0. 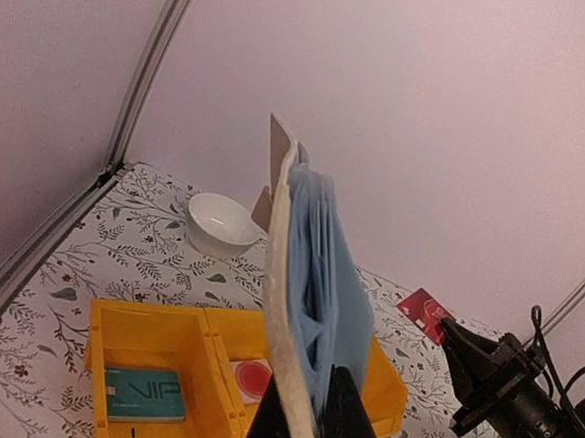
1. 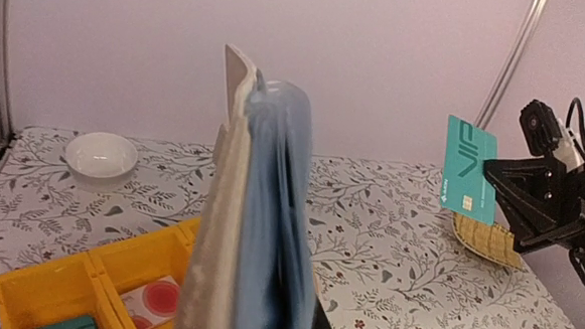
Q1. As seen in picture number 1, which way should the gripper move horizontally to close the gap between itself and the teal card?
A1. right

